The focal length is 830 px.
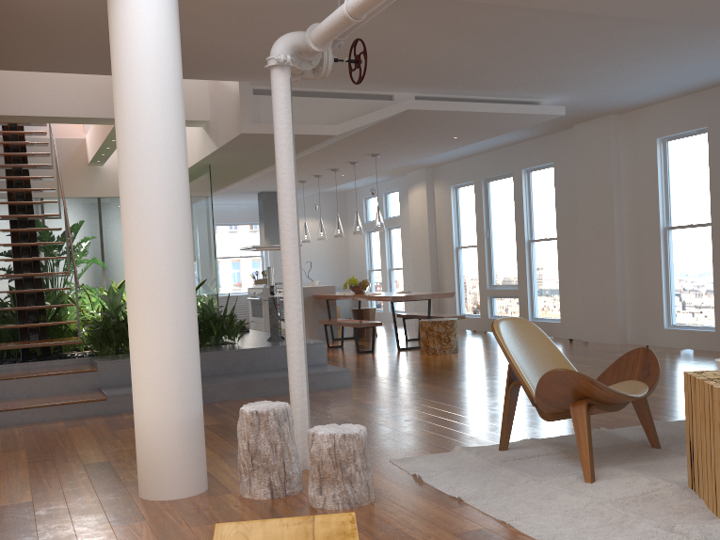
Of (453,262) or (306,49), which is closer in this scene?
(306,49)

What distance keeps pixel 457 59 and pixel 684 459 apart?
3.95m

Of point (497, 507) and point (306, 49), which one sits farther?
point (306, 49)

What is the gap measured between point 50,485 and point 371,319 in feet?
28.7

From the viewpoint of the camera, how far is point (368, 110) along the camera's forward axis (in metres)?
7.87

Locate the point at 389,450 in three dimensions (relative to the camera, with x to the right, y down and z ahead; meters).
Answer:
(0.17, 1.03, 4.73)

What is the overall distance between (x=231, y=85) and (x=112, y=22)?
355cm

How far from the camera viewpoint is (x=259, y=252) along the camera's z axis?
58.1 ft

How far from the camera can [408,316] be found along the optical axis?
1169cm

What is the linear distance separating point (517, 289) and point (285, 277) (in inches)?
315

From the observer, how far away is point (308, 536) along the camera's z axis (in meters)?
1.96

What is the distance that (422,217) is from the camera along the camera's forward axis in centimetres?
1429

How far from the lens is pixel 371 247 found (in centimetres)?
1693

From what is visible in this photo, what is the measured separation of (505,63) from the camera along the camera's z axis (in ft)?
23.1

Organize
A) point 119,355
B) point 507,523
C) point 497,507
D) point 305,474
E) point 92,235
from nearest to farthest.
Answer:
point 507,523 < point 497,507 < point 305,474 < point 119,355 < point 92,235

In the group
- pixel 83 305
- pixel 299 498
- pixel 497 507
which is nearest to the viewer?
pixel 497 507

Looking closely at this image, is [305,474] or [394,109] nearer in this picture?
[305,474]

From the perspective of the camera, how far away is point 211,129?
27.1 feet

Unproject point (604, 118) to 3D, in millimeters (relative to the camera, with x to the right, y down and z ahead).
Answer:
(2893, -1796, 9825)

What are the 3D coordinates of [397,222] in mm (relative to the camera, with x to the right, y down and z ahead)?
(700, -877, 15482)

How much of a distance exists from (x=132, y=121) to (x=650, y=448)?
308cm

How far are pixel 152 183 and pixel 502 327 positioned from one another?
1898 mm

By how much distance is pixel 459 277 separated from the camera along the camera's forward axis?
1356 cm
